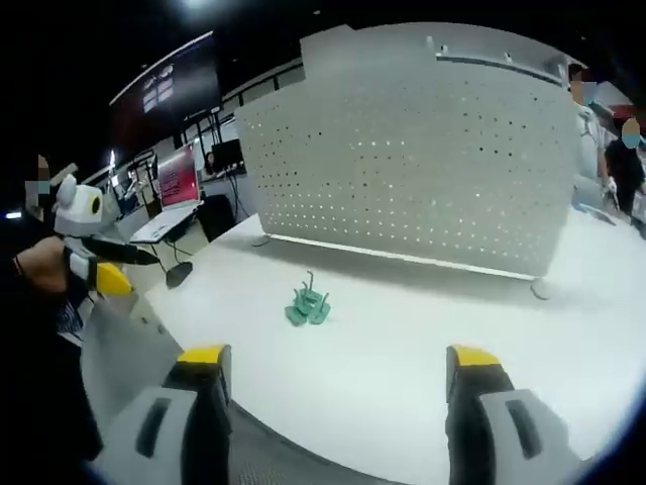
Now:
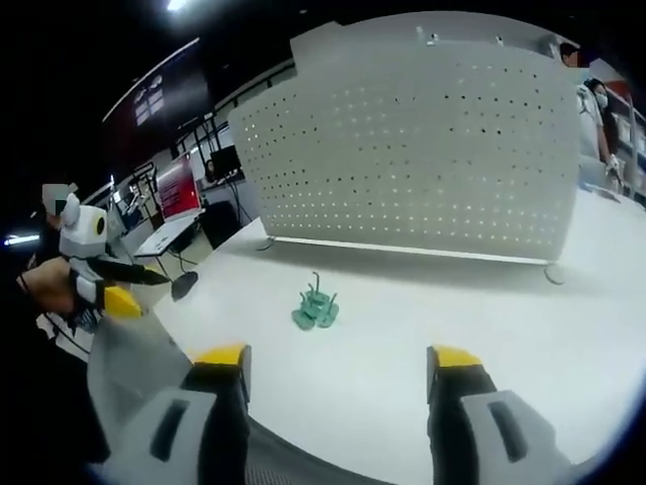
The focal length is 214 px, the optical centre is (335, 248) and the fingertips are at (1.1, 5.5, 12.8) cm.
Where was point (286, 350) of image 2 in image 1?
[277, 344]
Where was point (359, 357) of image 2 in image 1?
[348, 354]
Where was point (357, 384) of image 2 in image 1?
[345, 380]
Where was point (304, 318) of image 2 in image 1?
[296, 314]
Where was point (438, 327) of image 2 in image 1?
[427, 332]
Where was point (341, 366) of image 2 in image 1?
[330, 362]
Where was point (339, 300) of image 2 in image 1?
[331, 300]
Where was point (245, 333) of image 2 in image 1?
[237, 326]
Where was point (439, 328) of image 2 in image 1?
[428, 333]
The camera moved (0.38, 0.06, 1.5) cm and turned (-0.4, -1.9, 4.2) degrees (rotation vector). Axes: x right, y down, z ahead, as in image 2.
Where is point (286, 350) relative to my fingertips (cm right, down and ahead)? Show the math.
Match in image 1: (277, 344)
Lens distortion: small
Corrected for the turn = (277, 344) rotated by (0.4, 1.9, -4.2) degrees = (292, 345)
Parallax in x = 292 - 286 = 6 px, too small to triangulate
Estimated depth: about 27.9 cm
Right of the camera: about -7.1 cm
Down from the camera: about 14.7 cm
Offset = (right, down, depth) - fingertips = (-7.1, 14.7, 27.9) - (1.1, 5.5, 12.8) = (-8.2, 9.2, 15.1) cm
Would closing now pinch that exact spot? no
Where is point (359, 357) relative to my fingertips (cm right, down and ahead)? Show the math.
Match in image 1: (348, 354)
Lens distortion: small
Corrected for the turn = (348, 354) rotated by (0.4, 1.9, -4.2) degrees = (363, 351)
Parallax in y = 351 - 357 = -6 px, too small to triangulate
Estimated depth: about 24.9 cm
Right of the camera: about 3.2 cm
Down from the camera: about 14.0 cm
Offset = (right, down, depth) - fingertips = (3.2, 14.0, 24.9) - (1.1, 5.5, 12.8) = (2.1, 8.5, 12.1) cm
Would closing now pinch that exact spot? no
